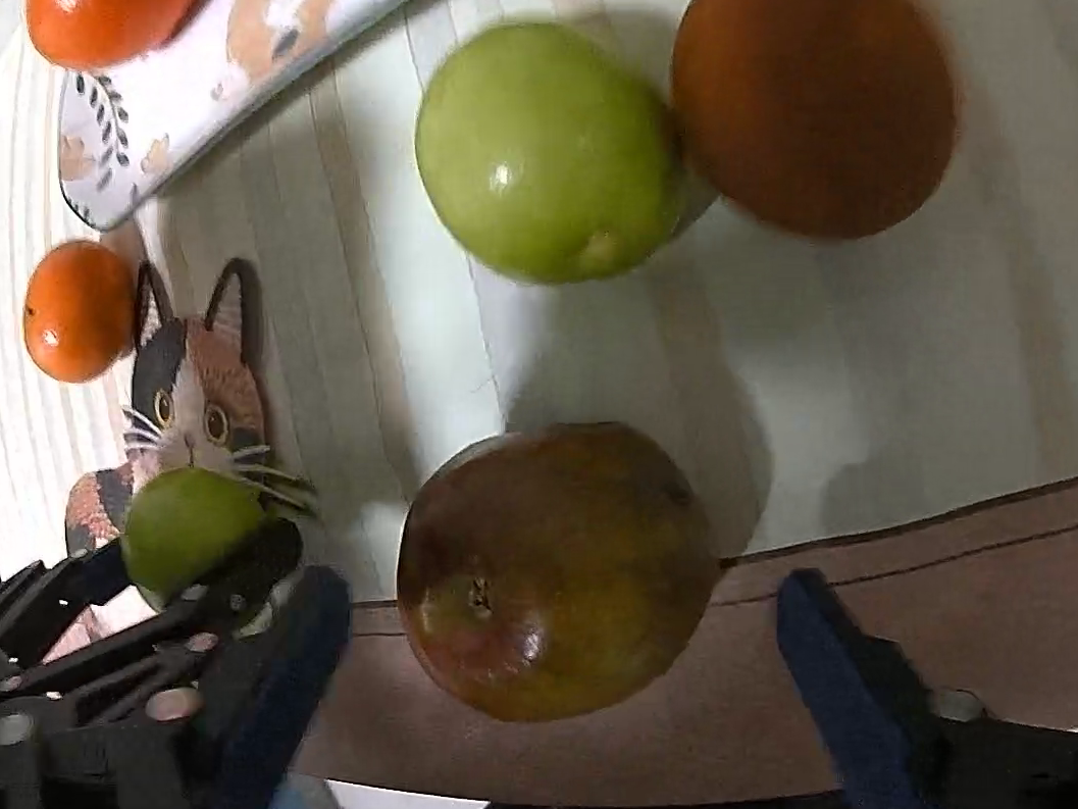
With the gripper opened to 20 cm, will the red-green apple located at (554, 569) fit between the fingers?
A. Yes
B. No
A
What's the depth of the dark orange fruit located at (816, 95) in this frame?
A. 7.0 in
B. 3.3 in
B
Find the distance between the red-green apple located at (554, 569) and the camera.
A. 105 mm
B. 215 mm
A
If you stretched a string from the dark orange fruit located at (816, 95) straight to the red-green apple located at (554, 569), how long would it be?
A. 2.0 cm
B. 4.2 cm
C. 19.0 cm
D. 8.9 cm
D
